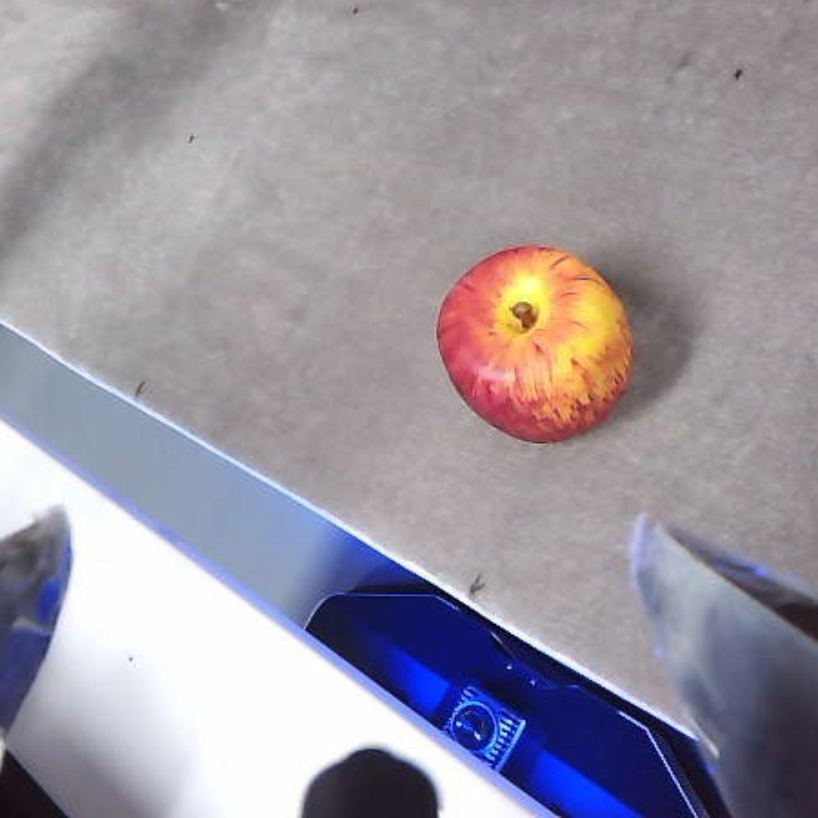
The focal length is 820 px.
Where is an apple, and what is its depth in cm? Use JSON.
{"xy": [535, 344], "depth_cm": 29.0}
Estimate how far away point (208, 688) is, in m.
0.372
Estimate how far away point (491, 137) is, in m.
0.403
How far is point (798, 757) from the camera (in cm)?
9.4
